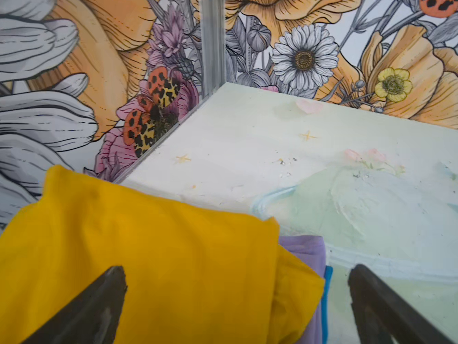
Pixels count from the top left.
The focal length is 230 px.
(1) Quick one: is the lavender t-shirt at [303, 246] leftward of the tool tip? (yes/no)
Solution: No.
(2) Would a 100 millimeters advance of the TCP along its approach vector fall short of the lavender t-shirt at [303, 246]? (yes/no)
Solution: No.
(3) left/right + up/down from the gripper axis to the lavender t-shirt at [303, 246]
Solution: 53 millimeters to the right, then 56 millimeters down.
